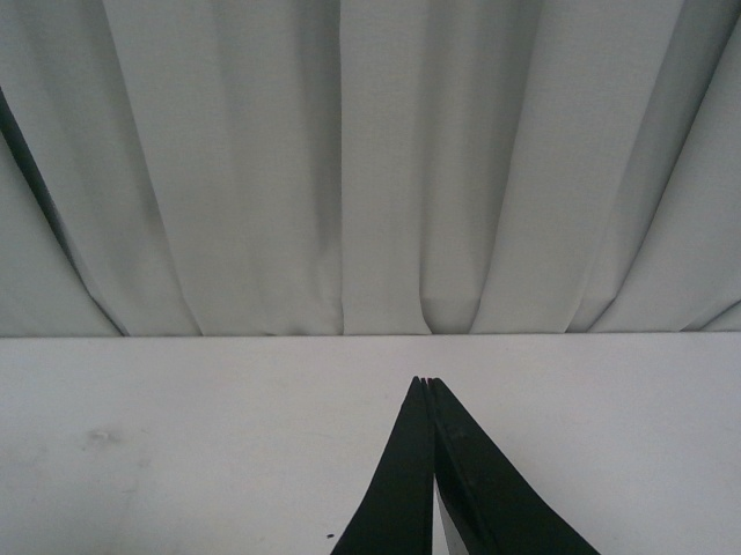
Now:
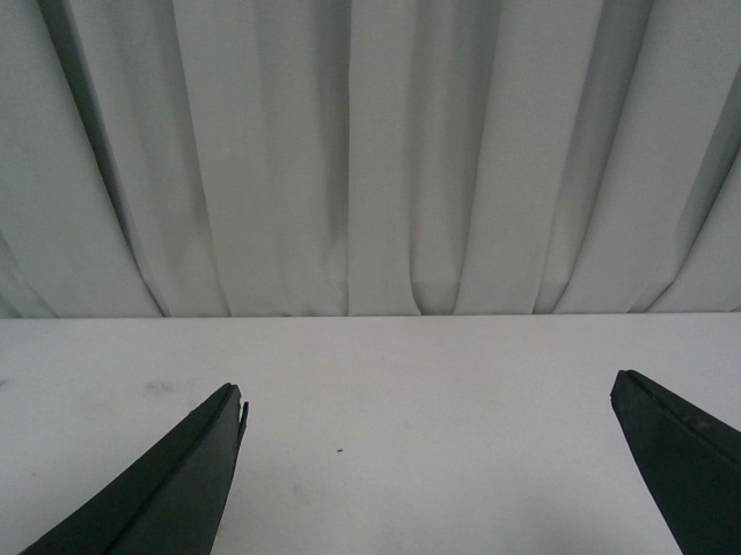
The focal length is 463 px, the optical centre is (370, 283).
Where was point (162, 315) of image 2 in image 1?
[119, 333]
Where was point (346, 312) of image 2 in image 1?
[341, 331]
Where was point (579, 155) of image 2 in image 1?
[647, 142]
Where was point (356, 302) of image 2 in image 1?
[352, 320]
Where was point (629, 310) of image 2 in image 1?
[683, 328]
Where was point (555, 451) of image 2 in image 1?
[610, 536]
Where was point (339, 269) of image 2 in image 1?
[331, 284]
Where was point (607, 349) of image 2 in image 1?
[661, 382]
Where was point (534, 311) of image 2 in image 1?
[568, 330]
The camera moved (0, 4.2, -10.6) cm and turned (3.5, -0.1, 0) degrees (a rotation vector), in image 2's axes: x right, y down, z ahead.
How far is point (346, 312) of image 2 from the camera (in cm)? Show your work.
In image 1: (341, 331)
Lens distortion: small
With the camera's turn undone = (341, 331) rotated by (-3.5, 0.1, 0) degrees = (342, 360)
Disparity in y = 360 - 312 = 48 px
Pixels from centre = 360 - 283 = 77 px
Depth = (focal length × move down - pixels from centre × move ahead) / disparity = (463 × 4.2 - 77 × (-10.6)) / 48 = (1944.6 - (-816.2)) / 48 = 2760.8 / 48 = 57.5 cm
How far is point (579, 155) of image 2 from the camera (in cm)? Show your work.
In image 1: (647, 142)
Lens distortion: small
With the camera's turn undone = (647, 142) rotated by (-3.5, 0.1, 0) degrees = (644, 172)
Disparity in x = 644 - 579 = 65 px
Pixels from centre = 644 - 370 = 274 px
Depth = (focal length × move right - pixels from centre × move ahead) / disparity = (463 × 0 - 274 × (-10.6)) / 65 = (0 - (-2904.4)) / 65 = 2904.4 / 65 = 44.7 cm
